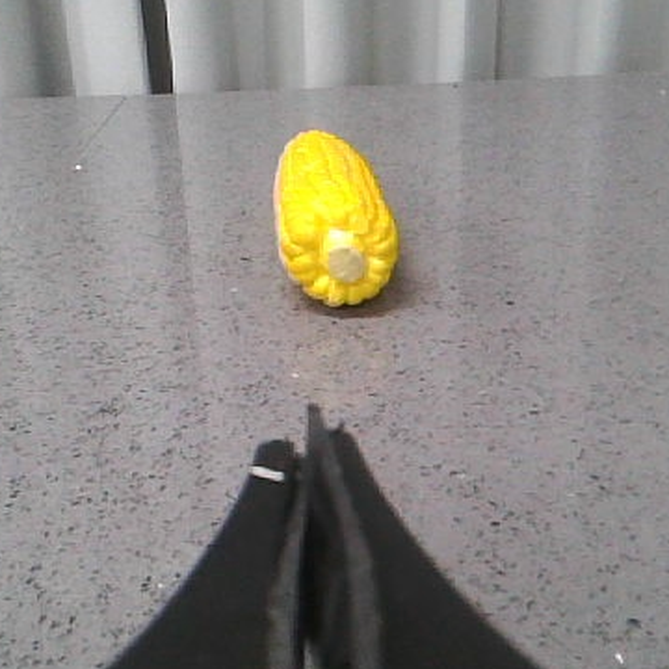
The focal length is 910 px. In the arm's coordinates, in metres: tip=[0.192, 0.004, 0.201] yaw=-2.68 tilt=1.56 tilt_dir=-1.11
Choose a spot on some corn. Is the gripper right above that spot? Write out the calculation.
Corn: pixel (335, 218)
Spot straight below the gripper: below the image
Error right in the image: about 0.009 m
Error up in the image: about 0.245 m
Image right, in the arm's axes = (cos(yaw), sin(yaw)) = (cos(-2.68), sin(-2.68)) = (-0.895, -0.445)
Image up, in the arm's axes = (-sin(yaw), cos(yaw)) = (0.445, -0.895)
Move = error right * image right + error up * image up = 0.009 * (-0.895, -0.445) + 0.245 * (0.445, -0.895) = (0.101, -0.223) m
Target = tip + move = (0.192, 0.004) + (0.101, -0.223) = (0.293, -0.219) m
Length of the move = sqrt(0.101^2 + (-0.223)^2) = 0.245 m
Lined up (within 0.02 m)? 0.245 >= 0.02, so no
